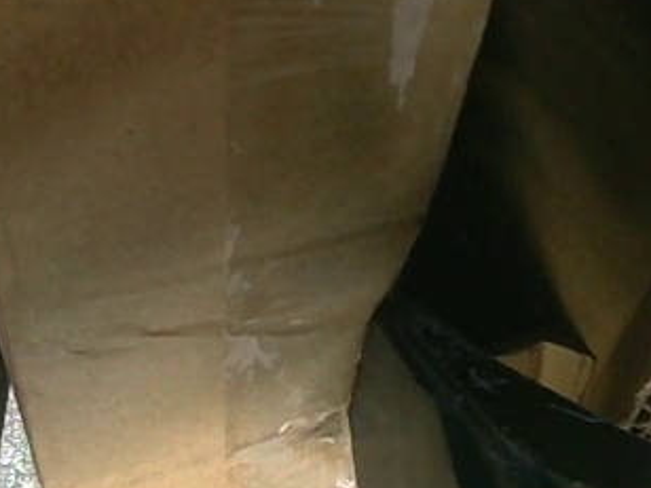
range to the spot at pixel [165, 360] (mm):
107
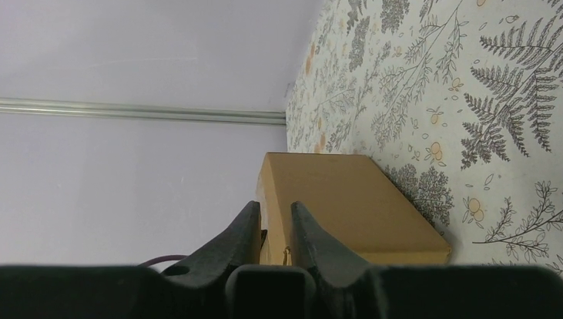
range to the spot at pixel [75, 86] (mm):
840
